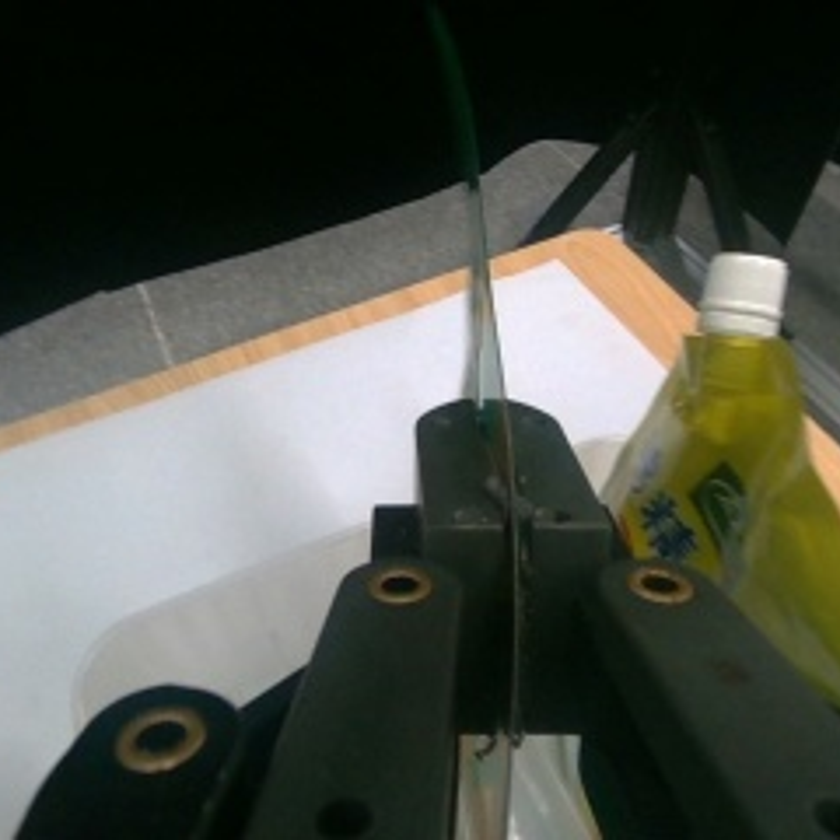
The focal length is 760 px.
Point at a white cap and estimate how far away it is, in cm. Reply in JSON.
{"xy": [743, 295], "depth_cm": 19.5}
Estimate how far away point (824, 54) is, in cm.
111.0
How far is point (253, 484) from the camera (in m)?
0.415
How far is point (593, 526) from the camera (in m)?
0.081
